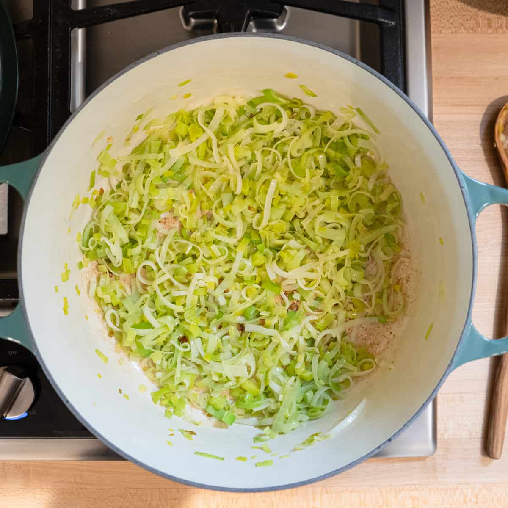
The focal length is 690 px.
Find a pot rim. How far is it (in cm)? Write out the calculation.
Position in the image: (459, 342)
Edge pixels: (188, 484), (323, 46)
Size in pixels = sqrt((323 - 188)^2 + (484 - 46)^2) = 458 px
Real size ≈ 25.6 cm
Depth = focal length * real size / size in pixels = 690 * 25.6 / 458 = 38.6 cm
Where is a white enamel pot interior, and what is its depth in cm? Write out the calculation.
Position in the image: (84, 336)
Edge pixels: (50, 379), (440, 147)
Size in pixels = sqrt((440 - 50)^2 + (379 - 147)^2) = 454 px
Real size ≈ 27.9 cm
Depth = focal length * real size / size in pixels = 690 * 27.9 / 454 = 42.4 cm
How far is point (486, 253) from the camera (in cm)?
46.7
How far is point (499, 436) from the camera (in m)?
0.459
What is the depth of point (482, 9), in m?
0.464
